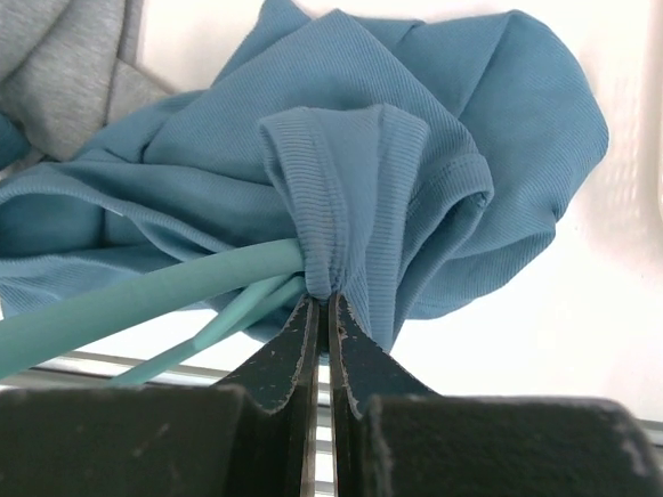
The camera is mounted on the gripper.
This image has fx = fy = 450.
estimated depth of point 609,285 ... 25.8 cm
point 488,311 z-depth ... 26.4 cm
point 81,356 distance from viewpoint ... 28.3 cm
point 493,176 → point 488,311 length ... 8.7 cm
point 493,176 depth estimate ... 21.8 cm
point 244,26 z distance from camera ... 23.8 cm
